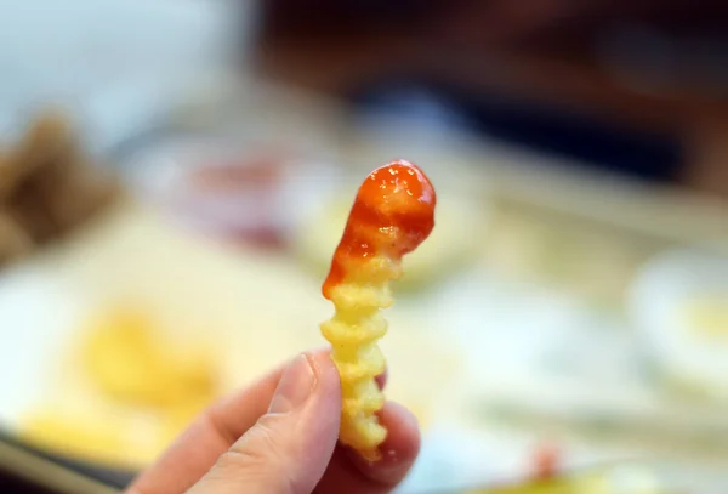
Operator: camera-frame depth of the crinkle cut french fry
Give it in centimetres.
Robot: About 26.9 centimeters from the camera.
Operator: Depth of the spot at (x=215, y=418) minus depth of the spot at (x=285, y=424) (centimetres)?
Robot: By about 4.6 centimeters.
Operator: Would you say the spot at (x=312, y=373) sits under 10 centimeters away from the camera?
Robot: Nope.
